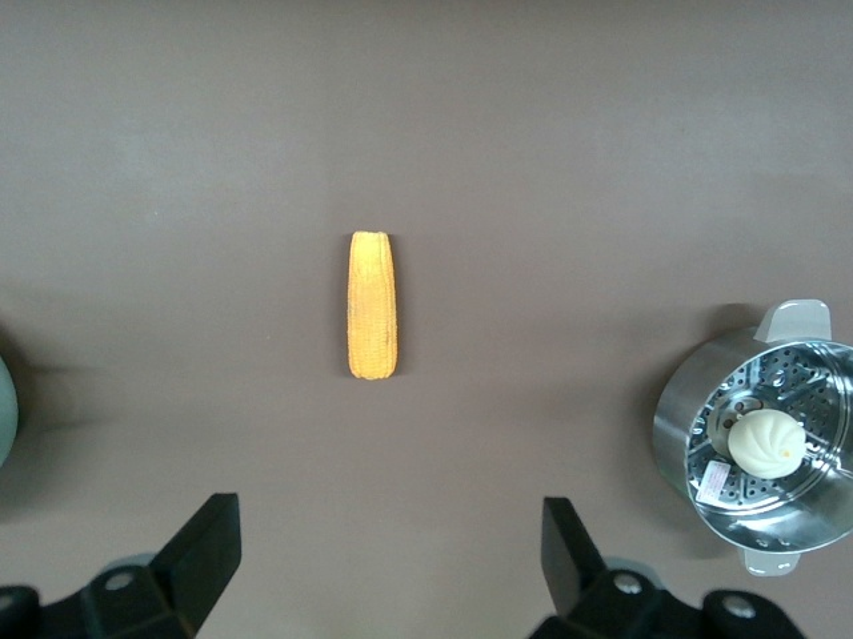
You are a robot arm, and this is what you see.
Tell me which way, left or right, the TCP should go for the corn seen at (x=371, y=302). left
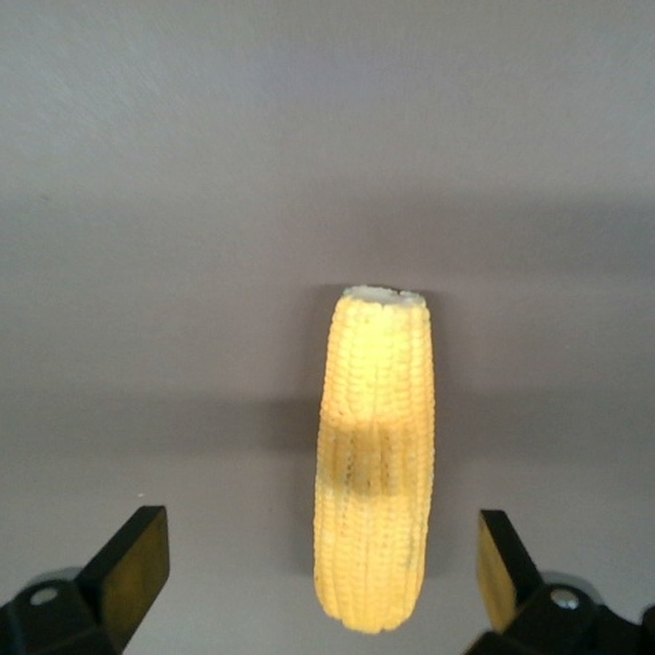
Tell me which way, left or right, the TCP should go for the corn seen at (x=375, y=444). right
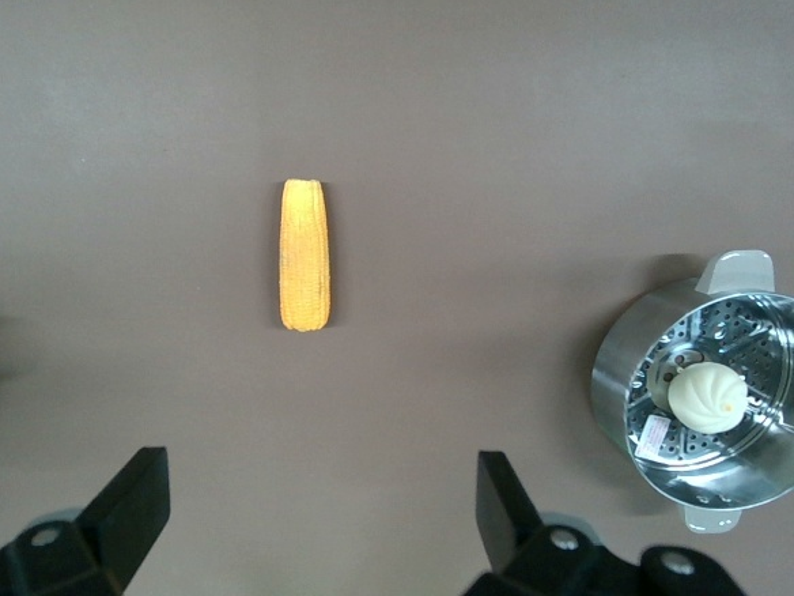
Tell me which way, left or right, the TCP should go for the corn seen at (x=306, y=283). left
